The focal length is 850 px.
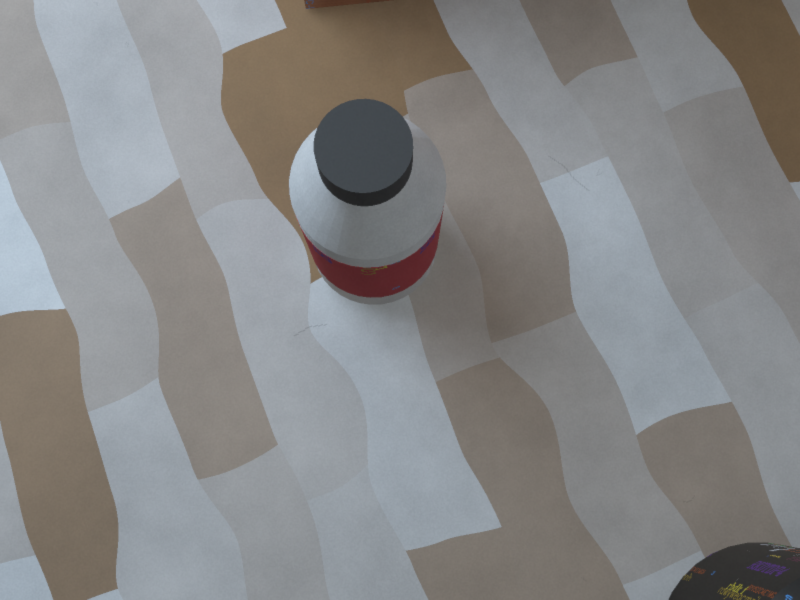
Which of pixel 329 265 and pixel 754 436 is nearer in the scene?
pixel 329 265

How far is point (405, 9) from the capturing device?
1.266 ft

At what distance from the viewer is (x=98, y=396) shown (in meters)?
0.351

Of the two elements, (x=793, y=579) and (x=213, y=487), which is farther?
(x=213, y=487)

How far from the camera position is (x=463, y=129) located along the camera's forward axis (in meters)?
0.374

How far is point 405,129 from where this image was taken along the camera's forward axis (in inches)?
10.08

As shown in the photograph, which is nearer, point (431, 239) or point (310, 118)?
point (431, 239)

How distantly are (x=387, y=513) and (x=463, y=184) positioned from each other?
143 millimetres

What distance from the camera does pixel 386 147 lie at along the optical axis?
25.5cm

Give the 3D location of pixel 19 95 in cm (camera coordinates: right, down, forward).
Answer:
(-16.9, -9.1, 37.8)

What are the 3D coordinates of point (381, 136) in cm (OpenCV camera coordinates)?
(-0.6, -4.9, 25.6)

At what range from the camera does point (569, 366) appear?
0.353m

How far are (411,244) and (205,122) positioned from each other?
0.464ft

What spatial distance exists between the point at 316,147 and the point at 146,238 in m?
0.139

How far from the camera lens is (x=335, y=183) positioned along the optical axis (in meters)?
0.253

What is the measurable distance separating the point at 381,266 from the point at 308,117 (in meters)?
0.112

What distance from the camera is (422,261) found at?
12.56 inches

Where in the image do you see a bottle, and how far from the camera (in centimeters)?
[369, 201], 26.0 centimeters
